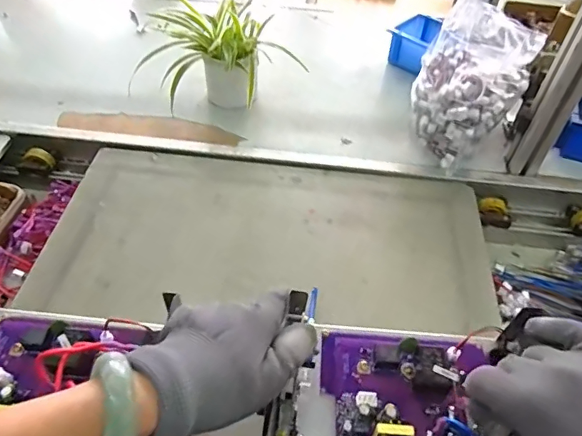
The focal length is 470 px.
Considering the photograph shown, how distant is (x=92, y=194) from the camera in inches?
26.91

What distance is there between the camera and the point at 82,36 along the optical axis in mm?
1073

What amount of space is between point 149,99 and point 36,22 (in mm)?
557

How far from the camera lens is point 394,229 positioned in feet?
2.21

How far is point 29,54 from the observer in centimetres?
107.9

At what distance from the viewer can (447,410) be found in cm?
36.9

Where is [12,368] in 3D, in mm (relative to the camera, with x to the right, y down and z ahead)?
(-230, 124, 386)

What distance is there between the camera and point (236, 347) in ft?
0.98

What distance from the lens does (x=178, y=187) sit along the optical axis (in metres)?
0.71

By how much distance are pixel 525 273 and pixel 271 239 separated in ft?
1.24

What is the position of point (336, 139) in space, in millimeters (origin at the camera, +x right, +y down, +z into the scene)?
(77, -134, 783)

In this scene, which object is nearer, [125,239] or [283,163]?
[125,239]

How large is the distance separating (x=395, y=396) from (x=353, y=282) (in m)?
0.25

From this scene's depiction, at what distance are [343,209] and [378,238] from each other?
6.7 centimetres

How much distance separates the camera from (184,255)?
0.64 metres

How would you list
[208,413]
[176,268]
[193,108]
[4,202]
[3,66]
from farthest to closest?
[3,66] → [193,108] → [4,202] → [176,268] → [208,413]

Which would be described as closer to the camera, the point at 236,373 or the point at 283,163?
the point at 236,373

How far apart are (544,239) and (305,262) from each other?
406 millimetres

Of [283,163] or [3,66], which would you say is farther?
[3,66]

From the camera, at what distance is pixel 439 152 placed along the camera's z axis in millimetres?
736

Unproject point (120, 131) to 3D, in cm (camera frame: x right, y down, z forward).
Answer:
(-28.6, -14.5, 76.5)

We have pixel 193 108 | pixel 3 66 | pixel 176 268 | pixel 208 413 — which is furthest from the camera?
pixel 3 66

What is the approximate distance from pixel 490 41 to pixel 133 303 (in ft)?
2.04
